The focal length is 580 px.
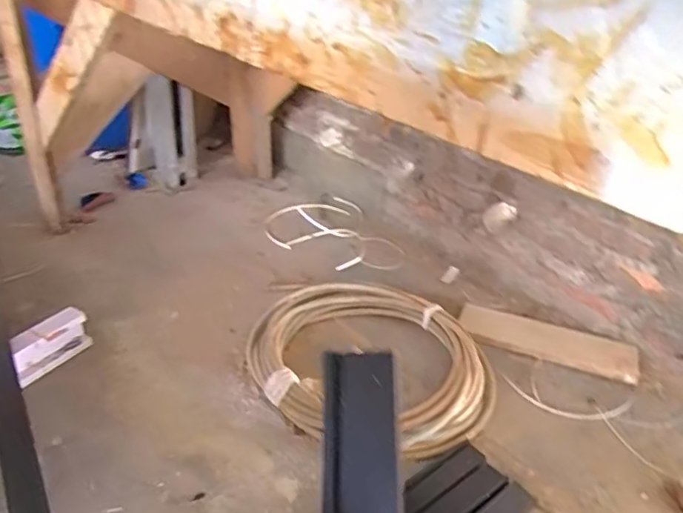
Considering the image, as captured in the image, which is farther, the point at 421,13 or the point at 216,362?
the point at 216,362

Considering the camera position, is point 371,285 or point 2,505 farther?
point 371,285

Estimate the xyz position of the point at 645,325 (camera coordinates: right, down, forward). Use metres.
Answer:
(0.618, 0.139, 1.172)

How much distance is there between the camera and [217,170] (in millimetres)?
1766

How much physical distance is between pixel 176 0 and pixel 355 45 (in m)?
0.296

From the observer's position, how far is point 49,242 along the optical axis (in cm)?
140.7

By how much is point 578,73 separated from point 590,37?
0.021 metres

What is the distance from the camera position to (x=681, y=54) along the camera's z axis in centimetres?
29.3

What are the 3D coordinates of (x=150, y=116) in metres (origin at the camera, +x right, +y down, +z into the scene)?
(-0.528, -0.388, 1.596)

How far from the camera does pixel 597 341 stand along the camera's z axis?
1.196 m

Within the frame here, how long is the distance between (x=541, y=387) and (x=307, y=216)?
0.774m

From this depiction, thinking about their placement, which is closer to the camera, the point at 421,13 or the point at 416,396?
the point at 421,13

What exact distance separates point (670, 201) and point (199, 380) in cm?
91.3

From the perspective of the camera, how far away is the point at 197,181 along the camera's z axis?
1.701 meters

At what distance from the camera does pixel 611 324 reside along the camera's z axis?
3.982ft

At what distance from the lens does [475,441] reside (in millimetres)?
974

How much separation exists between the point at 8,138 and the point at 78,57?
89.9 cm

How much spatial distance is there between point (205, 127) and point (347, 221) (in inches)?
22.15

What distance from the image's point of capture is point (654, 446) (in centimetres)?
100.4

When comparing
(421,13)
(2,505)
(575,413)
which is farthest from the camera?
(575,413)

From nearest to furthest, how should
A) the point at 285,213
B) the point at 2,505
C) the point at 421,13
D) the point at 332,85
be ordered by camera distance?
the point at 421,13 < the point at 332,85 < the point at 2,505 < the point at 285,213

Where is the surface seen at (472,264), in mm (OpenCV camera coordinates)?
(320, 19, 1404)

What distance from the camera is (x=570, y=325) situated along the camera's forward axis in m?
1.248
